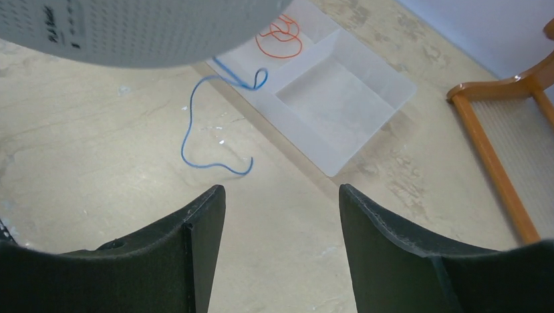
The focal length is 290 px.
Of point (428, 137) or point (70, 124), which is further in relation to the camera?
point (428, 137)

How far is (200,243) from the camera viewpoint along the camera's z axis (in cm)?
10.4

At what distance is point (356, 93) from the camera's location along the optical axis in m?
0.449

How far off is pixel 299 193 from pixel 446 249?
0.300 metres

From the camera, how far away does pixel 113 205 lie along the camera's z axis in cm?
32.5

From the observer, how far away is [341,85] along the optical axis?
452 millimetres

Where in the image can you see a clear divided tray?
(343, 96)

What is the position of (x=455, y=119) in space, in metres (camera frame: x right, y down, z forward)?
(0.289, -0.061, 0.459)

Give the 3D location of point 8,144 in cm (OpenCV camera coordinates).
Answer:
(-30.8, -1.4, 33.8)

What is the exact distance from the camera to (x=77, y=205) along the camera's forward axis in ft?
1.048

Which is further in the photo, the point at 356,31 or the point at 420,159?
the point at 356,31

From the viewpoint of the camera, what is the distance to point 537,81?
45.8cm

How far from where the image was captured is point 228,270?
1.024ft

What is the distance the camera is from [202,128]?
0.384 meters

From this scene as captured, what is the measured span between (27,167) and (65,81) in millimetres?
124

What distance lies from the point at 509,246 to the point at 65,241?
0.536 m

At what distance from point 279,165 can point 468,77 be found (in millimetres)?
399

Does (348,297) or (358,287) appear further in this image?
(348,297)
